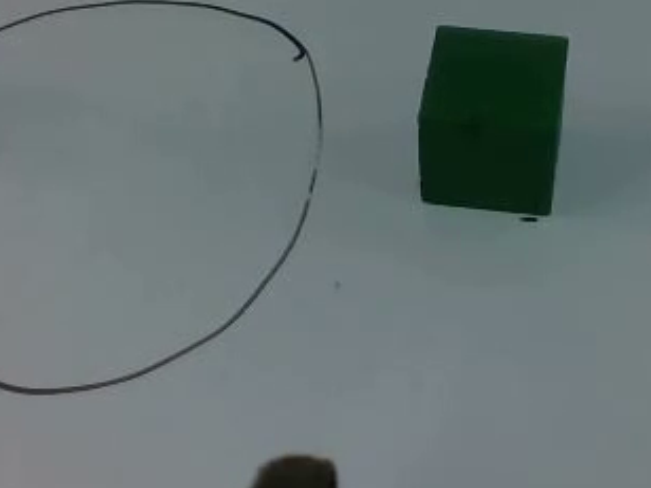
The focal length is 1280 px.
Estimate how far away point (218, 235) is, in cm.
49.0
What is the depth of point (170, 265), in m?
0.483
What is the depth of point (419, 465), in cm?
41.9
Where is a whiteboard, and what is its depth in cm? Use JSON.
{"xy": [516, 389], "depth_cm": 43.6}
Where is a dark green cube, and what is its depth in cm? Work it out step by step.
Pixel: (489, 121)
Edges: (481, 209), (499, 32)
Apparent size = √((499 − 481)² + (209 − 32)²) = 178 px
Real size ≈ 6.6 cm
Depth = focal length × real size ÷ apparent size = 1280 × 6.6 ÷ 178 = 47.5 cm
